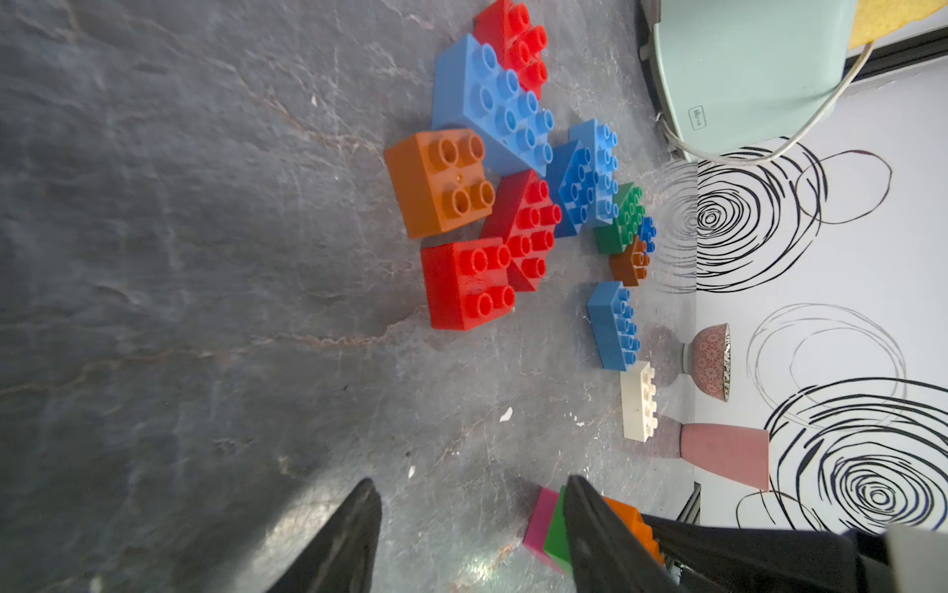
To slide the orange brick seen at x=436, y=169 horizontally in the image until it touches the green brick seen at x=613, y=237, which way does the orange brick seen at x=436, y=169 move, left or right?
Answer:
Right.
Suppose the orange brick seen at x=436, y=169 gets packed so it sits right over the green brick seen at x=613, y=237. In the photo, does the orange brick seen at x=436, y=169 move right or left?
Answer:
Right.
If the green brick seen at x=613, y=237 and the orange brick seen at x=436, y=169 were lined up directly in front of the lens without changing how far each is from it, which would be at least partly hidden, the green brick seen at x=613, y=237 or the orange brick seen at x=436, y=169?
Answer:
The green brick.
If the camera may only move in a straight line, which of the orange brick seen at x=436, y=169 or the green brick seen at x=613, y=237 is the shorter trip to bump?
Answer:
The orange brick.
